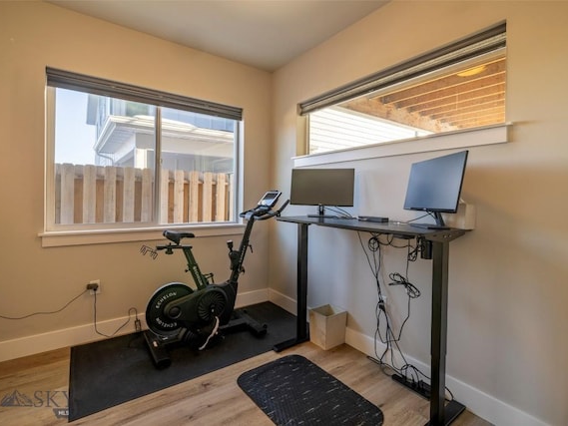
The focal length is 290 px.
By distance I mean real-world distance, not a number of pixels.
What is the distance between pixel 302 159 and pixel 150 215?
5.31ft

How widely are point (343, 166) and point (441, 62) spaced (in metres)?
1.00

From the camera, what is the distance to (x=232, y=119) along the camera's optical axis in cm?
324

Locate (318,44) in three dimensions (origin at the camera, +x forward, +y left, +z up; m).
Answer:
(2.82, -0.33, 1.62)

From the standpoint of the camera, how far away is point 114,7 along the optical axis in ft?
7.48

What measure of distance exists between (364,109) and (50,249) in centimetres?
288

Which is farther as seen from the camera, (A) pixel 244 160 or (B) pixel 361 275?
(A) pixel 244 160

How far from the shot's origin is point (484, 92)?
1873mm

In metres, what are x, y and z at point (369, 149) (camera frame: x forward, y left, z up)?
(2.36, -0.68, 0.51)

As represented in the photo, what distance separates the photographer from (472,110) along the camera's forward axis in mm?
1909

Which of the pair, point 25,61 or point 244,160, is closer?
point 25,61

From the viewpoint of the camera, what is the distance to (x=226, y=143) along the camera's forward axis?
3351mm

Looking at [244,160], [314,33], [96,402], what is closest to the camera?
[96,402]

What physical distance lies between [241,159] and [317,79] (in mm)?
1170

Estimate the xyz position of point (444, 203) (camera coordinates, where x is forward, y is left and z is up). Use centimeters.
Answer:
(160, -86, 5)

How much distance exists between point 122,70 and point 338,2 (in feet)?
6.23

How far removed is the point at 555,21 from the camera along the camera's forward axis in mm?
1501

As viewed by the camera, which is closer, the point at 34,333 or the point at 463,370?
the point at 463,370

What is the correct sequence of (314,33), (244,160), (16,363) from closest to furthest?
(16,363)
(314,33)
(244,160)

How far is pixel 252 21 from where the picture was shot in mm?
2467

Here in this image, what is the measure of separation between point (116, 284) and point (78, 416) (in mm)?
1151

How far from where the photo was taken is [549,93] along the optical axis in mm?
1518

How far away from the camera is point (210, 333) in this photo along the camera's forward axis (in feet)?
8.13
